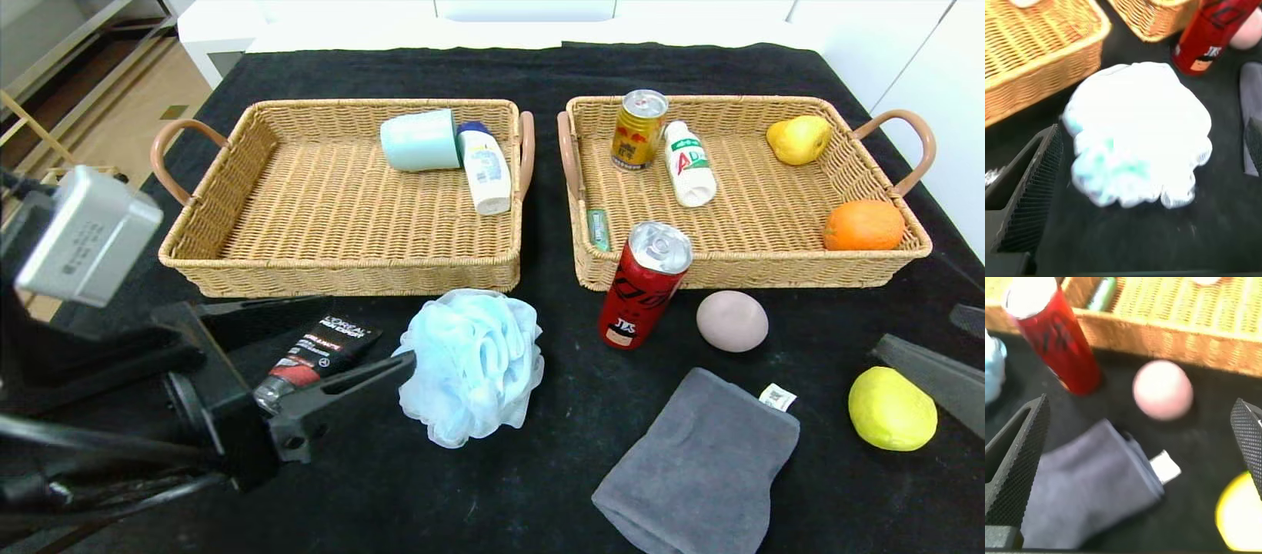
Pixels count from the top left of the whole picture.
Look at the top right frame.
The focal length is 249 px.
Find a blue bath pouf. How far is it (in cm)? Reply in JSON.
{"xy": [1138, 134], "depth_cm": 19.9}
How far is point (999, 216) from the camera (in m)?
0.072
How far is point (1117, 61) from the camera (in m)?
0.334
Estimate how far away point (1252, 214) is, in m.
0.300
